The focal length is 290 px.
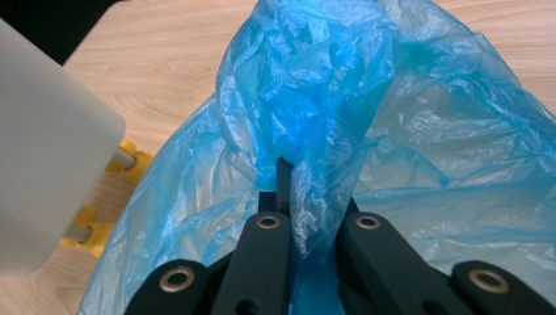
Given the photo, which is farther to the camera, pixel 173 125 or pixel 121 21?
pixel 121 21

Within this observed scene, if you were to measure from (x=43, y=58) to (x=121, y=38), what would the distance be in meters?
0.368

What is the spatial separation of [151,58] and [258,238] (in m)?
0.433

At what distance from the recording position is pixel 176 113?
1.105 ft

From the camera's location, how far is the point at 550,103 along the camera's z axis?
18.6cm

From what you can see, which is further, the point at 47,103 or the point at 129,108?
the point at 129,108

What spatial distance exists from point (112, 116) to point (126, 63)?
0.271 m

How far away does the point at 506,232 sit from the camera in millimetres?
168

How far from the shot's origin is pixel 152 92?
0.378 meters

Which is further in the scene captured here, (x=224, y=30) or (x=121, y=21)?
(x=121, y=21)

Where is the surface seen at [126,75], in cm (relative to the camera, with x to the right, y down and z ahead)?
(-22.9, -12.4, 42.9)

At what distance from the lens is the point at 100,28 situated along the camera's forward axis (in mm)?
561

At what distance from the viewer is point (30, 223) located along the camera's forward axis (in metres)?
0.185

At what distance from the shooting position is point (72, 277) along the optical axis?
27.8 centimetres

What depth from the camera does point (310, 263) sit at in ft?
0.242

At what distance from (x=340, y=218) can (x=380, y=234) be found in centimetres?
1.3

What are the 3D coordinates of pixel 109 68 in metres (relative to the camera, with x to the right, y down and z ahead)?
(-0.273, -0.144, 0.461)
